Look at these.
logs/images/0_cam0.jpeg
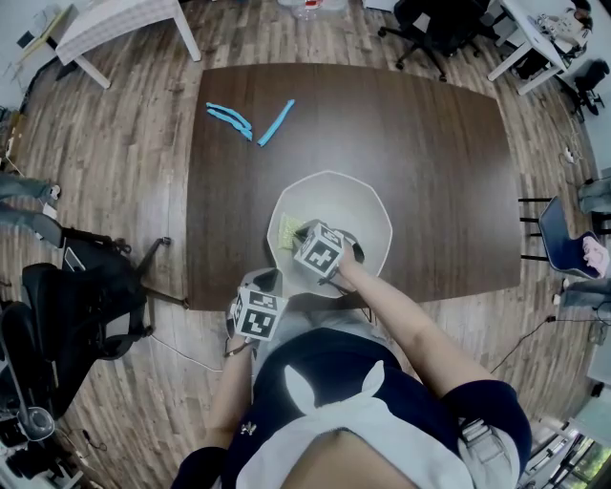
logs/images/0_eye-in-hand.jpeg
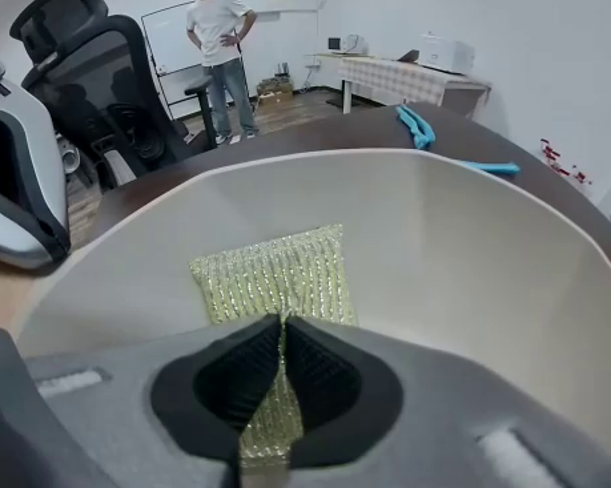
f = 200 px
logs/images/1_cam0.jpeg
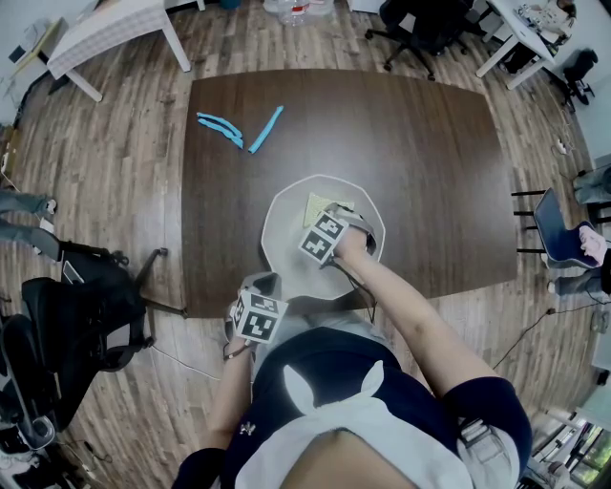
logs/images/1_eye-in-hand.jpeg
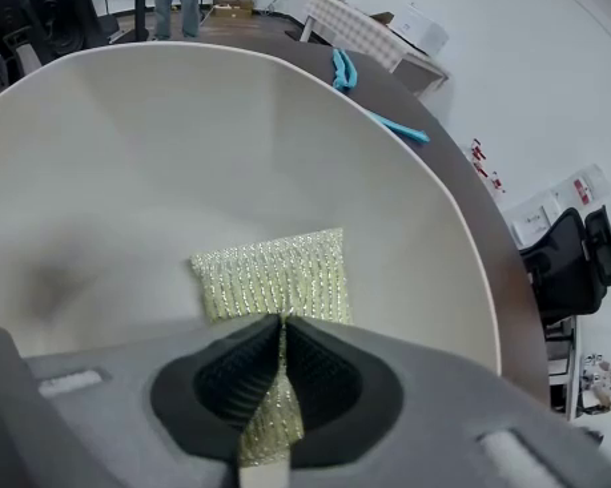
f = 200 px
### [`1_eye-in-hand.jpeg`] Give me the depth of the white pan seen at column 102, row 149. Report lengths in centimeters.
8

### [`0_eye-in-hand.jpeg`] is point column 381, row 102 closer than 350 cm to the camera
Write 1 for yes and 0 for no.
1

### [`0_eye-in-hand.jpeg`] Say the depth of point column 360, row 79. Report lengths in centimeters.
142

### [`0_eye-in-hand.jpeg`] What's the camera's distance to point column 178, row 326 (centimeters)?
11

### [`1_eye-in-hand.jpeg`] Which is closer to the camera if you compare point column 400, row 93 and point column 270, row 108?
point column 270, row 108

